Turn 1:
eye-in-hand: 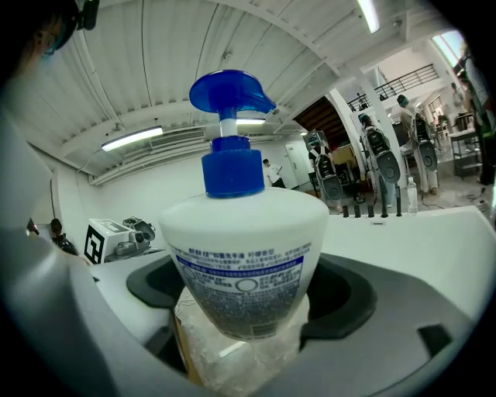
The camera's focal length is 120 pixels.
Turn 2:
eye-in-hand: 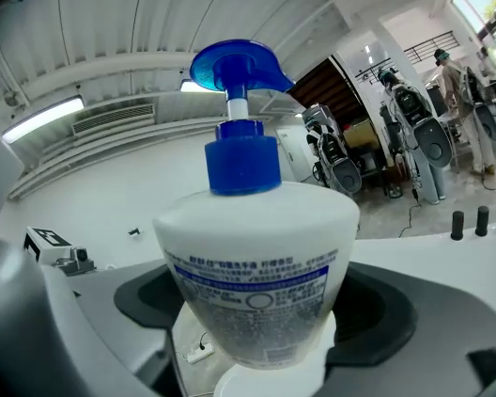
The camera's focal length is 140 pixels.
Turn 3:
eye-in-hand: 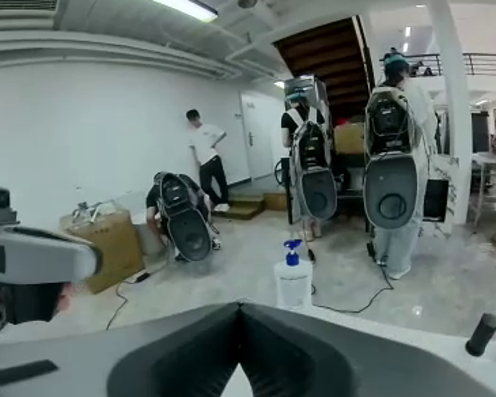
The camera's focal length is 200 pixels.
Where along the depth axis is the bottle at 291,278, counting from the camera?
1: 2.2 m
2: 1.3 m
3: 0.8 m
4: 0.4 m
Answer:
4
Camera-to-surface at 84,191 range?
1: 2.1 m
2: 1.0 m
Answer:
1
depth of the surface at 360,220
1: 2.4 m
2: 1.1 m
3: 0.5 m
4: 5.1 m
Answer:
1
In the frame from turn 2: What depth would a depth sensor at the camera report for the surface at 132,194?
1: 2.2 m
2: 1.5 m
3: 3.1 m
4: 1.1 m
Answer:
1
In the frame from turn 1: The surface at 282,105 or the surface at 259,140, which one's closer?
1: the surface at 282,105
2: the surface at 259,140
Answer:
1
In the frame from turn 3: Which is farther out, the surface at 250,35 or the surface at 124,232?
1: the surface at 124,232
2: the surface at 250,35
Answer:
2
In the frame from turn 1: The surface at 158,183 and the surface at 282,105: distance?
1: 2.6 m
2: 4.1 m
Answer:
2
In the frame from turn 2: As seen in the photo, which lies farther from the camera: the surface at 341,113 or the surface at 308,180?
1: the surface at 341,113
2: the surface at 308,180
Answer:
2
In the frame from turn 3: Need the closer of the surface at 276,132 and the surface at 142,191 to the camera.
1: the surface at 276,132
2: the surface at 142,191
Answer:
2
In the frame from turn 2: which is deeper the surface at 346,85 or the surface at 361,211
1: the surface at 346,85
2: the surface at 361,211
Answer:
1
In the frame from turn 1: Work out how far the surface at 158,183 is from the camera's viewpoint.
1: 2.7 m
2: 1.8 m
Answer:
1
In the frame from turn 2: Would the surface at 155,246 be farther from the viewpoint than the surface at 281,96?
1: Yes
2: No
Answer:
2
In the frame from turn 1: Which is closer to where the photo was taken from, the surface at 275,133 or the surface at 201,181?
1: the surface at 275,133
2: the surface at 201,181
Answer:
2
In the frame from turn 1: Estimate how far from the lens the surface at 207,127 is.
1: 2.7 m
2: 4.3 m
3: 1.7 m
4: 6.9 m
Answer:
1
